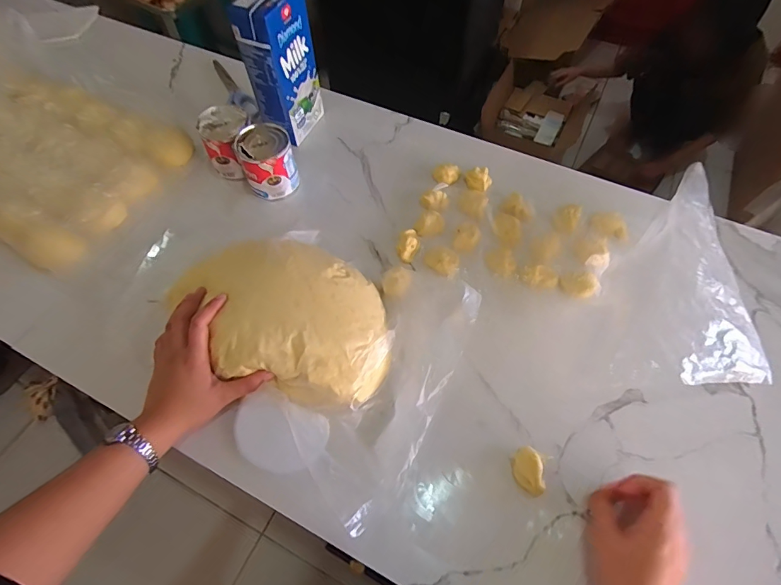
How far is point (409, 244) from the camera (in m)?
0.545
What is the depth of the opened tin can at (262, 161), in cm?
58.9
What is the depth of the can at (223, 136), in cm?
59.0
